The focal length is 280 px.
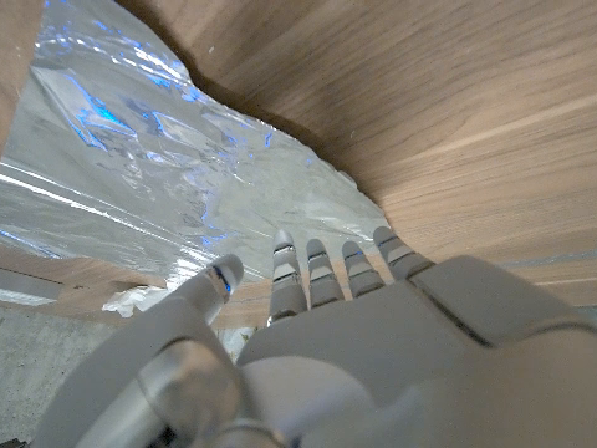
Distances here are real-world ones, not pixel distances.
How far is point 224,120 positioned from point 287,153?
1.77 inches

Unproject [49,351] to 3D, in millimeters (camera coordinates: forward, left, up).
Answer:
(850, 802, -377)

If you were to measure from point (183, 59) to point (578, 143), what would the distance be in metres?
0.228

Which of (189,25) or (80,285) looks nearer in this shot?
(189,25)

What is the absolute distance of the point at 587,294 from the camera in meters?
0.417

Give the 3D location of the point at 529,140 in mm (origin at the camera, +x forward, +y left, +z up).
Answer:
(171, -137, 46)

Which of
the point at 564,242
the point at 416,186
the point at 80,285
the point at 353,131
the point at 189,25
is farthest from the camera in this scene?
the point at 80,285

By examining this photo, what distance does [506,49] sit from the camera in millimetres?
128

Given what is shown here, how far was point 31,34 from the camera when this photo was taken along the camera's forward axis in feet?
0.414

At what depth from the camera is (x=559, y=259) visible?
314mm

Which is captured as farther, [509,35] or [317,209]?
[317,209]

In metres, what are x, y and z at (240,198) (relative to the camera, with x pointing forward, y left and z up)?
(0.236, 0.050, 0.020)

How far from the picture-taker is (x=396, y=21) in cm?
12.0

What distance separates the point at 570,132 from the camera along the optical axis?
16.6 centimetres

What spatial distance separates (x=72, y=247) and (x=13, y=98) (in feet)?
0.787

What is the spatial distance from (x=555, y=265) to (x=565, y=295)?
15.3 cm

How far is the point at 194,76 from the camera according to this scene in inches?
5.63

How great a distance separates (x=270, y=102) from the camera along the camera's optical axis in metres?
0.155

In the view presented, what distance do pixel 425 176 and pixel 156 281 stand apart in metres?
0.444

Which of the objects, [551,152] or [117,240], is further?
[117,240]

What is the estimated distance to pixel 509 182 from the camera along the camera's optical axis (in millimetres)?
205

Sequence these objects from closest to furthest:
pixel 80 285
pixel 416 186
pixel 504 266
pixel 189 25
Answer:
pixel 189 25 < pixel 416 186 < pixel 504 266 < pixel 80 285

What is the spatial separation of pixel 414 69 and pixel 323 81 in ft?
0.142
